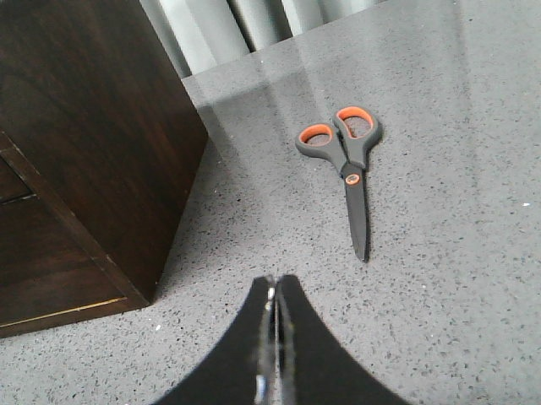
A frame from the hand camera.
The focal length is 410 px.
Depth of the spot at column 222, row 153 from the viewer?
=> 46.8 cm from the camera.
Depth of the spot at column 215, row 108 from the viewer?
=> 58.6 cm from the camera.
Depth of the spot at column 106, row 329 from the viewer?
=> 31.0 cm from the camera.
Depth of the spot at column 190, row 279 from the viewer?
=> 32.0 cm from the camera.
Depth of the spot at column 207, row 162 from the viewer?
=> 46.3 cm from the camera.
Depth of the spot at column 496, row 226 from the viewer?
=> 25.7 cm from the camera.
